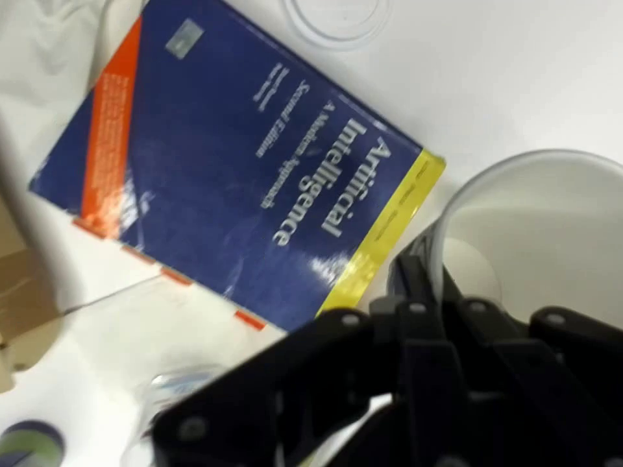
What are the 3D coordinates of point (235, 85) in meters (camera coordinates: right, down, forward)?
(-0.052, -0.101, 0.327)

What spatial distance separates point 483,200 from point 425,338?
104 mm

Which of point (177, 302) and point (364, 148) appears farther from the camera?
point (177, 302)

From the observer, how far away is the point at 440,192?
42.3 cm

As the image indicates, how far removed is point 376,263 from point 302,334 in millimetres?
249

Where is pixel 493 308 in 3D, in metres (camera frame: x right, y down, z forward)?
(0.049, 0.020, 0.125)

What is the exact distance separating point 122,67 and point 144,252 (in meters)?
0.123

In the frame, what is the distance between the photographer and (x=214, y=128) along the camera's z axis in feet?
1.077

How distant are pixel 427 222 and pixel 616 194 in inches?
10.55

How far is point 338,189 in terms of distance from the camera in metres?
0.345

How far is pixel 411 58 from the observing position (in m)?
0.400

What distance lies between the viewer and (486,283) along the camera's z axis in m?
0.237

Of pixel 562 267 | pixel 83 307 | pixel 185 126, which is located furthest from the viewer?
pixel 83 307

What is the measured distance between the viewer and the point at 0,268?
1.060ft

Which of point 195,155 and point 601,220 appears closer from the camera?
point 601,220

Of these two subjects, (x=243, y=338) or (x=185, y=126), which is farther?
(x=243, y=338)

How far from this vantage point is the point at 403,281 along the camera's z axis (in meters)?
0.145

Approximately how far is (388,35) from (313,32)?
0.214 ft

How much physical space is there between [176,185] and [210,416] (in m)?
0.261

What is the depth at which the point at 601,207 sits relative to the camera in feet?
0.550

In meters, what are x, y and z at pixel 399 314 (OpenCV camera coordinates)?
(0.023, 0.021, 0.123)

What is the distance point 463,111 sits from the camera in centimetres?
41.5

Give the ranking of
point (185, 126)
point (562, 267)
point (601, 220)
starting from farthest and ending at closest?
point (185, 126) → point (562, 267) → point (601, 220)
